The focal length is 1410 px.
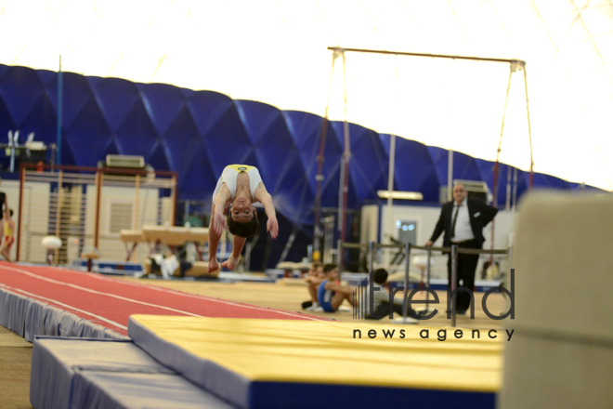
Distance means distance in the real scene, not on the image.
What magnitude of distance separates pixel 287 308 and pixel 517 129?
3178 centimetres

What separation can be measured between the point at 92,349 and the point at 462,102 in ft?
128

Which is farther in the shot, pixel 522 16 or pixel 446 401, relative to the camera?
pixel 522 16

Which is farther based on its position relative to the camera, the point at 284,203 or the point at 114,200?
the point at 284,203

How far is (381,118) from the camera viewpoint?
4519 cm

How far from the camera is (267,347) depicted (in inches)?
215

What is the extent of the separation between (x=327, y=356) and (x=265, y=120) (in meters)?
41.0

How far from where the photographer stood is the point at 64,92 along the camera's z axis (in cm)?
4281

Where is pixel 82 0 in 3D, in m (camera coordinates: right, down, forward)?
(-6.80, -6.18, 42.72)

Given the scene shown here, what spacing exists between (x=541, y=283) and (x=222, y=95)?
4250 cm

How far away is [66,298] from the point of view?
11023mm

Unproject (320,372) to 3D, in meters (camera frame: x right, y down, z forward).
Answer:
(0.04, 0.50, 4.21)

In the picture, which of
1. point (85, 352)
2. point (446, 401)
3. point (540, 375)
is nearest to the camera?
point (540, 375)

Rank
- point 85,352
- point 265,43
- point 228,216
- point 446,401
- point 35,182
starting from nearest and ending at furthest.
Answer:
1. point 446,401
2. point 85,352
3. point 228,216
4. point 35,182
5. point 265,43

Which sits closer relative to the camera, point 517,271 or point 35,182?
point 517,271

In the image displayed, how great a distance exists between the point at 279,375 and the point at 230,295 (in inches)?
554

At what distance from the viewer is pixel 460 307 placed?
14062 millimetres

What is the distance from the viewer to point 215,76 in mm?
43406

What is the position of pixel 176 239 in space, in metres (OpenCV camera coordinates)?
(-2.13, 0.57, 23.03)

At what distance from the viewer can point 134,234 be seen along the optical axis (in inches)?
1089

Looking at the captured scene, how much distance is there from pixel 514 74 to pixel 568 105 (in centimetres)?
462

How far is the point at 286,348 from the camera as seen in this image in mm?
5457

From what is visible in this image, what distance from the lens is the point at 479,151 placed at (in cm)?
4678
